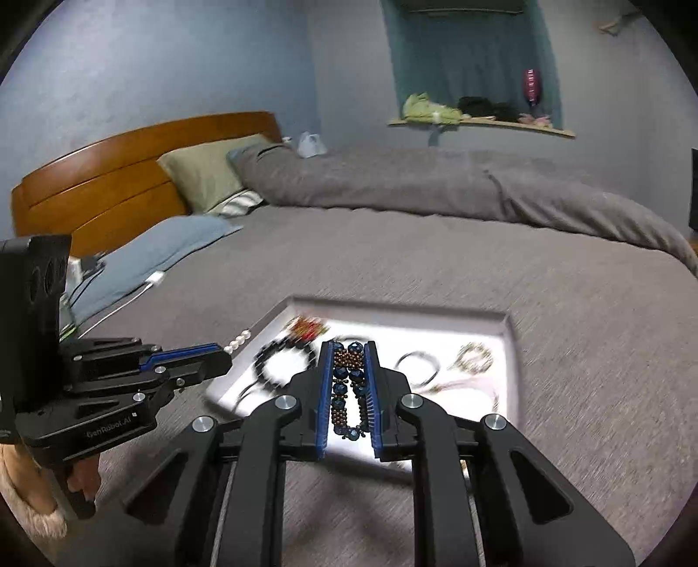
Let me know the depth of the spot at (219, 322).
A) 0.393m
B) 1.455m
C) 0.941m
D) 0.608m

A

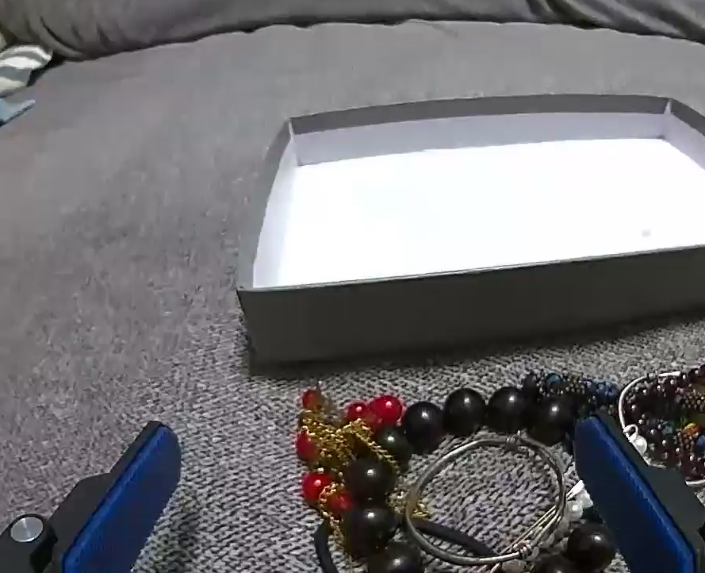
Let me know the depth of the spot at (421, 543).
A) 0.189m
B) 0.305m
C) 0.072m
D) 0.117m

D

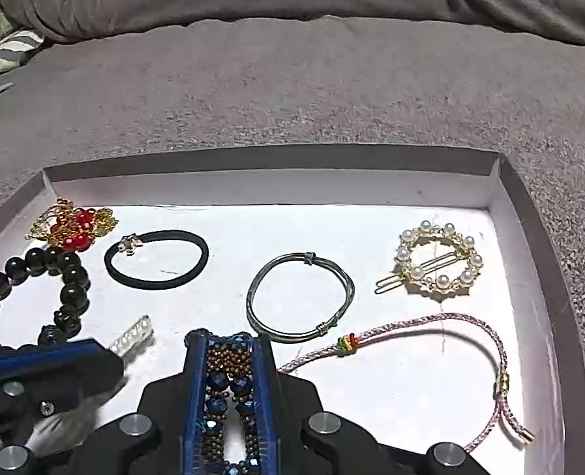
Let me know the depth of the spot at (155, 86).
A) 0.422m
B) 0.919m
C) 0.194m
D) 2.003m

A

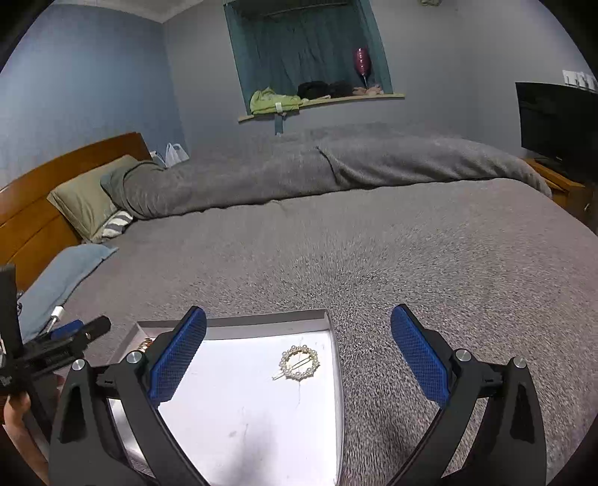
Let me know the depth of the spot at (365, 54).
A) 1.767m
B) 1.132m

A

